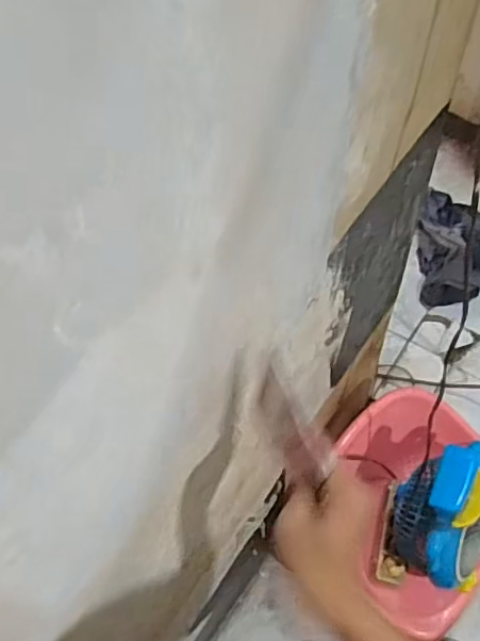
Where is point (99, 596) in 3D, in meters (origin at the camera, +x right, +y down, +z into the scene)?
(-0.122, 0.240, 0.536)

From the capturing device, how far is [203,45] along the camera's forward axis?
1.015ft

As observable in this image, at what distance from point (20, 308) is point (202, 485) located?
0.403m

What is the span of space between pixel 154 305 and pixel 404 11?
0.298 metres

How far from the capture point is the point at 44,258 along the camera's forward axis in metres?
0.278

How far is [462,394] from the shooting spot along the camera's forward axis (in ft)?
4.713

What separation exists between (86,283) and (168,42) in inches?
4.25

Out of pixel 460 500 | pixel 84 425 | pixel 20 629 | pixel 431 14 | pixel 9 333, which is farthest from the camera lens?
pixel 460 500

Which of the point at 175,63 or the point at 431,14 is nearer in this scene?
the point at 175,63

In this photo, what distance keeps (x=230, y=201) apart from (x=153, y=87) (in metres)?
0.116

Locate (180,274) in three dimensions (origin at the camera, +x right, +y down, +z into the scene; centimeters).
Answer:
(-3.4, -2.5, 39.0)

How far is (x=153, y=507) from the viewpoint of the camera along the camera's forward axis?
54.0 centimetres

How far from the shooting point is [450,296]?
1.566 metres

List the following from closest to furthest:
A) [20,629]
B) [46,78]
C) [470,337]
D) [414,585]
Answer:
[46,78]
[20,629]
[414,585]
[470,337]

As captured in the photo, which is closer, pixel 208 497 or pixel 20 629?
pixel 20 629

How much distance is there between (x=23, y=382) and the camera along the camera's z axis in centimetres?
30.4

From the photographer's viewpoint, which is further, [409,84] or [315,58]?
[409,84]

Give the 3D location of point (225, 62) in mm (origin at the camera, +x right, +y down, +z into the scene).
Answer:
(-6, -119, 329)

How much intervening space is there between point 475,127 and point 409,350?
0.598 meters

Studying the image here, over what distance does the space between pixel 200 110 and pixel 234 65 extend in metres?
0.029

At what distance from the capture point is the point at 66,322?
313mm

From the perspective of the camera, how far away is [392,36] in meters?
0.501

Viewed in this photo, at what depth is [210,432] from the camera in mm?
578
